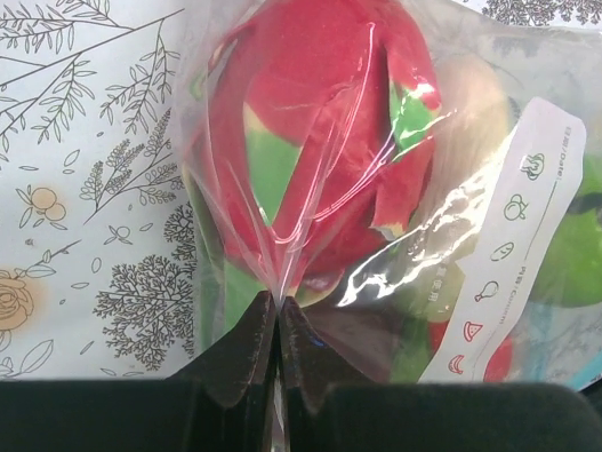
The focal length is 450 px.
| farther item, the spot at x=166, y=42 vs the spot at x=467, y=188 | the spot at x=166, y=42 |
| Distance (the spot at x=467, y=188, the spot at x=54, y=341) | 194 millimetres |
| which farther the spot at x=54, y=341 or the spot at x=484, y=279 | the spot at x=54, y=341 |
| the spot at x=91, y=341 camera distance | 212 millimetres |
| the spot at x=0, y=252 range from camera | 191 millimetres |
